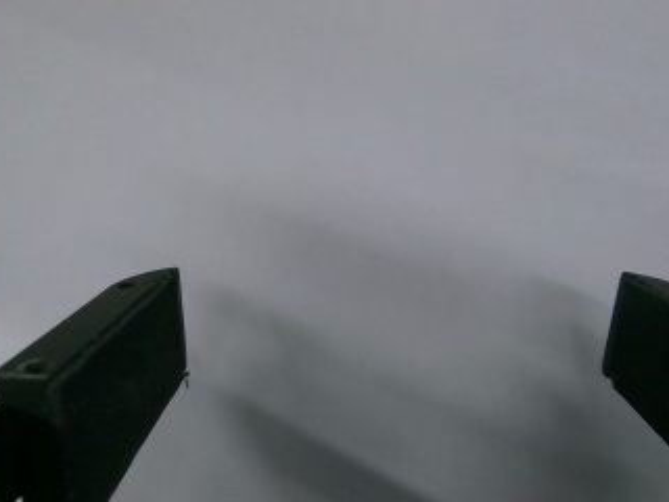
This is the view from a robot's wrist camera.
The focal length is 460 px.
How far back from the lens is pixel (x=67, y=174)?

6 inches

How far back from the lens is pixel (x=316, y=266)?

5 inches

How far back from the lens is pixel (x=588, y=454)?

4 inches

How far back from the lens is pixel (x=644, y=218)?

5 inches

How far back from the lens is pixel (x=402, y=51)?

6 inches

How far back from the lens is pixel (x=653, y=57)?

6 inches

